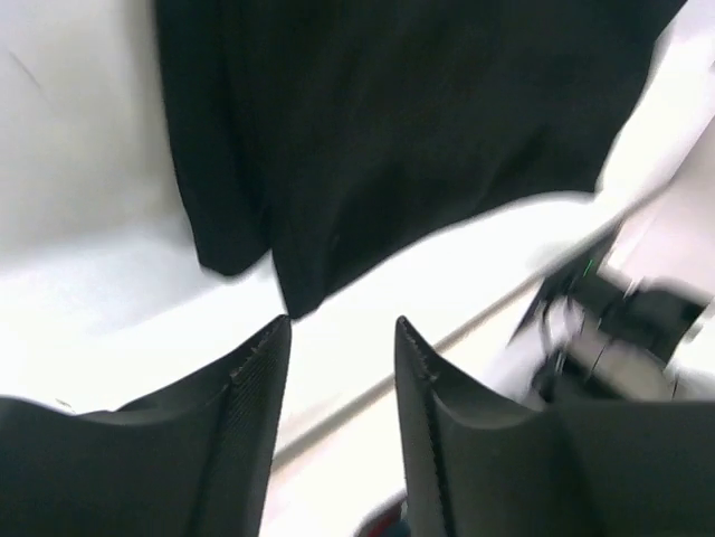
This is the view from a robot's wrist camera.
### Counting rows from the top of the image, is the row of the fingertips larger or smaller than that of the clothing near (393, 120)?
Larger

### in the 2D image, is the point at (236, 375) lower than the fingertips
Yes

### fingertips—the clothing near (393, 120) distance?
Approx. 8.6 cm

